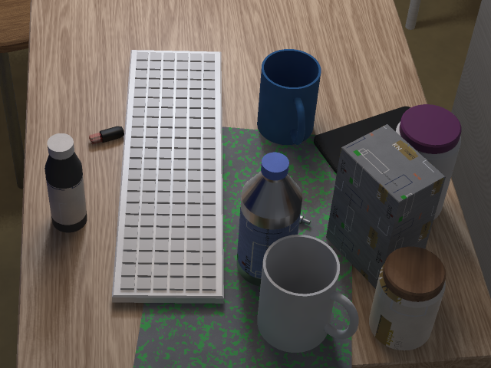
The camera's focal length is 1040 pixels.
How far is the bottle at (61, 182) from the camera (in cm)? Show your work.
Physical size ~ 4.2 cm
Edges: (47, 184), (83, 180)
Size in the image = sqrt((83 - 47)**2 + (184 - 180)**2) = 36 px
Distance = focal length * physical size / size in the image = 1040 * 4.2 / 36 = 121.3 cm
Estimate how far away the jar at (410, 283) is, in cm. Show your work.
Physical size ~ 12.2 cm
Edges: (391, 347), (422, 248)
Size in the image = sqrt((422 - 391)**2 + (347 - 248)**2) = 104 px
Distance = focal length * physical size / size in the image = 1040 * 12.2 / 104 = 122.0 cm
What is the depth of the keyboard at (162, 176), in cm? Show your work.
Physical size ~ 12.8 cm
Edges: (121, 176), (222, 177)
Size in the image = sqrt((222 - 121)**2 + (177 - 176)**2) = 101 px
Distance = focal length * physical size / size in the image = 1040 * 12.8 / 101 = 131.8 cm
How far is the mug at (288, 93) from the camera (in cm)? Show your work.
Physical size ~ 12.7 cm
Edges: (284, 144), (292, 49)
Size in the image = sqrt((292 - 284)**2 + (144 - 49)**2) = 95 px
Distance = focal length * physical size / size in the image = 1040 * 12.7 / 95 = 139.0 cm
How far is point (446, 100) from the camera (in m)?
2.800
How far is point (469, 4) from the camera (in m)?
3.083
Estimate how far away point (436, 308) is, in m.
1.147
